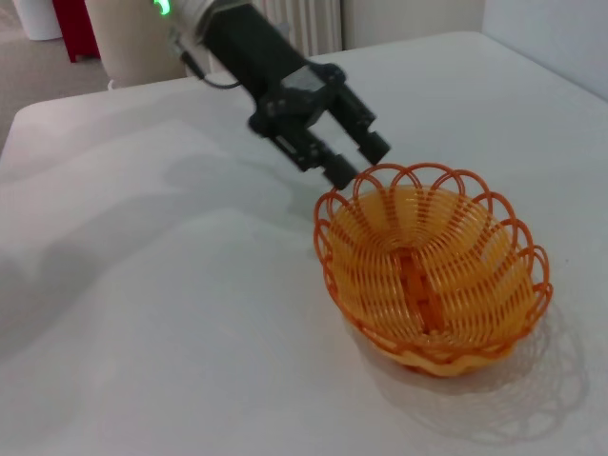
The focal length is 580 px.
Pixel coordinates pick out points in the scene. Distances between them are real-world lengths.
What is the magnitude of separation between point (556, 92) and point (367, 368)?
1.356ft

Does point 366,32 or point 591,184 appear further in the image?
point 366,32

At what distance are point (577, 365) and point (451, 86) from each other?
1.287ft

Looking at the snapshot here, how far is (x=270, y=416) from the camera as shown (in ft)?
0.978

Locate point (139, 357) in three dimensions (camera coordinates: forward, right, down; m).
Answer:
(0.339, -0.096, 0.076)

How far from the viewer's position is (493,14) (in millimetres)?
724

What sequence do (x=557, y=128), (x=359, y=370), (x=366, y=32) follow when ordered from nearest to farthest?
(x=359, y=370) → (x=557, y=128) → (x=366, y=32)

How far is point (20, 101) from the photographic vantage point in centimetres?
235.4

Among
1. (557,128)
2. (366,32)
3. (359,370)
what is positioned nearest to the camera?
(359,370)

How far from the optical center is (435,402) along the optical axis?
29.7cm

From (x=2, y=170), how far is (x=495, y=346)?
1.548 feet

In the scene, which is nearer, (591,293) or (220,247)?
(591,293)

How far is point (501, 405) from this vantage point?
0.292m

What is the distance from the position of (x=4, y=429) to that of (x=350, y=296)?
0.650 feet

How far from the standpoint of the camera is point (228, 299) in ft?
1.226

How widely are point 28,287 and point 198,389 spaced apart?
0.533 ft

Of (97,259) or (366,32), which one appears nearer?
(97,259)

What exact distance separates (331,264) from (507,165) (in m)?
0.216

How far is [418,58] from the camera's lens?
705 millimetres

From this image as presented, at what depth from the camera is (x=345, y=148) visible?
1.746ft

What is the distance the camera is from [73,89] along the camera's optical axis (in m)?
2.429

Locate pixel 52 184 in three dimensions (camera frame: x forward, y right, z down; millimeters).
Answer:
(517, -222, -39)

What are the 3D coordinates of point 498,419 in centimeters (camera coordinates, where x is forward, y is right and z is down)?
(28.5, 9.6, 9.4)
